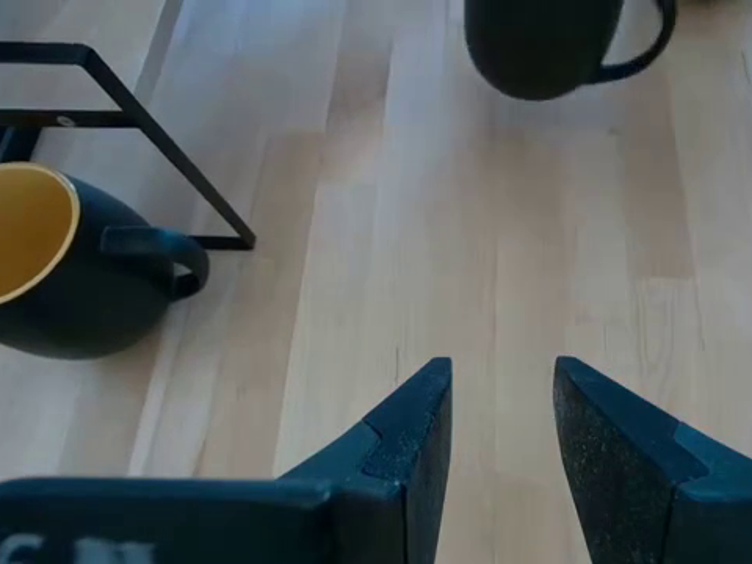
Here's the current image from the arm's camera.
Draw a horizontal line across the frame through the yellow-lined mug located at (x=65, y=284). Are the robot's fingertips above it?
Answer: no
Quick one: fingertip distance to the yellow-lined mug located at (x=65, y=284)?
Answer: 0.263 meters
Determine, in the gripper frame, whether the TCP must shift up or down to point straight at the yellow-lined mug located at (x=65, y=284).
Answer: down
